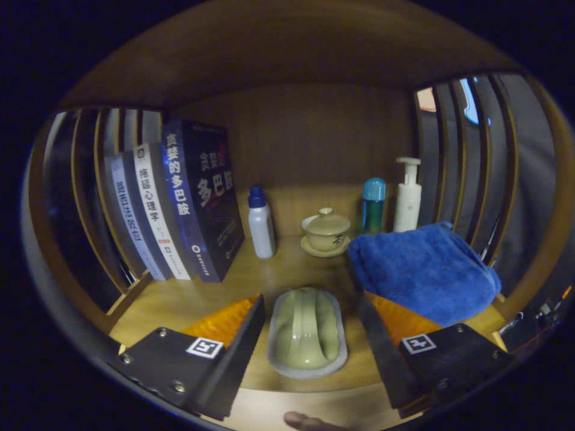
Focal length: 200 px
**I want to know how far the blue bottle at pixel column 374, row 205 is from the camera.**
Roughly 283 millimetres

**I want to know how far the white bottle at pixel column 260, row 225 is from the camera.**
Roughly 306 millimetres

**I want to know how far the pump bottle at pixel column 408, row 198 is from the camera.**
Roughly 286 millimetres

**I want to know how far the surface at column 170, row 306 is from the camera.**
Roughly 219 millimetres

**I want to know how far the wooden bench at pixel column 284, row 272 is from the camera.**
Roughly 289 millimetres

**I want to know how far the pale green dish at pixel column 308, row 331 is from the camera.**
Roughly 130 millimetres

